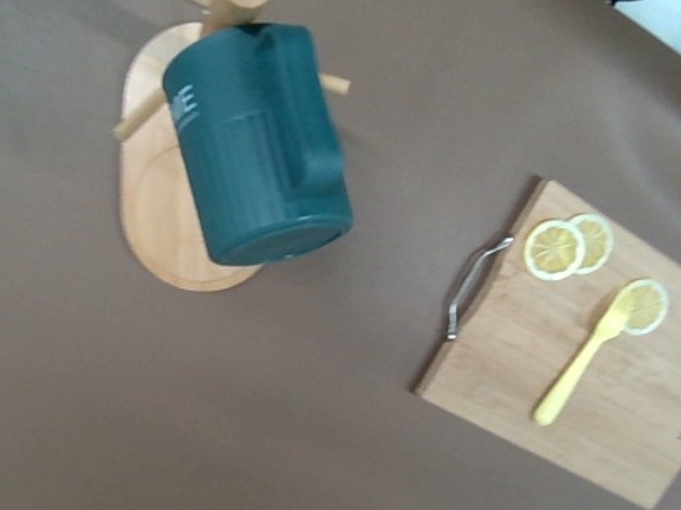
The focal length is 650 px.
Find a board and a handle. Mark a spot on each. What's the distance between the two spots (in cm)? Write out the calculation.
Board: pixel (655, 390), depth ≈ 68.6 cm
Handle: pixel (557, 396), depth ≈ 65.8 cm
Gap in the image plane ≈ 11.7 cm
Depth gap = 68.6 - 65.8 = 2.8 cm
Distance = √(gap in the image plane² + depth gap²) = √(11.7² + 2.8²) = 12.0 cm
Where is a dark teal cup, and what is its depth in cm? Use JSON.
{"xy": [259, 145], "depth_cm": 29.2}
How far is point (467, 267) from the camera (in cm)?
62.6
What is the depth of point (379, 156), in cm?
58.3
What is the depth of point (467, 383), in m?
0.641
